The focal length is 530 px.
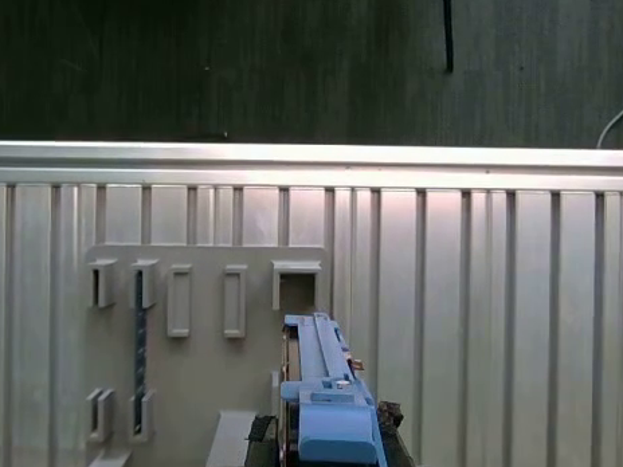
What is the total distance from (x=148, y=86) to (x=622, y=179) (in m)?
1.061

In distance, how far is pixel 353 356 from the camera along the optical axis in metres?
0.468

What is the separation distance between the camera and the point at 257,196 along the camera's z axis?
457 millimetres

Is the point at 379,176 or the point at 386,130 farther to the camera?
the point at 386,130

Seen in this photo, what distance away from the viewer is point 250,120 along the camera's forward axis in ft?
4.127

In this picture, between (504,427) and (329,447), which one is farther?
(504,427)

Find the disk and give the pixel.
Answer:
(322, 376)

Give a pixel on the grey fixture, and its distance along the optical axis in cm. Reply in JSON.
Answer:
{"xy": [203, 330], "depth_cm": 45.0}

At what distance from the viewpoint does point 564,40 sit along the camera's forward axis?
1296 mm

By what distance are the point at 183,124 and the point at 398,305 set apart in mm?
928

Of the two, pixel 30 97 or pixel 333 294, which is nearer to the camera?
pixel 333 294

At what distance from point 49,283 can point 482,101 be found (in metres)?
1.112

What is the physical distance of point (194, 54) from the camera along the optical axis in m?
1.249

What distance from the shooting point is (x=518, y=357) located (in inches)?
18.72

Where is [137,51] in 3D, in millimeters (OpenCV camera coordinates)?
(-417, -436, 1242)

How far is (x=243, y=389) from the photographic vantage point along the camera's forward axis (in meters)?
0.455

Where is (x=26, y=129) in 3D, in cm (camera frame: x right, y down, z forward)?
(-68.4, -24.9, 123.3)

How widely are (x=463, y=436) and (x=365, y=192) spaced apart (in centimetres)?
23.1

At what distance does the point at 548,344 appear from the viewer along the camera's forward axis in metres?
0.476
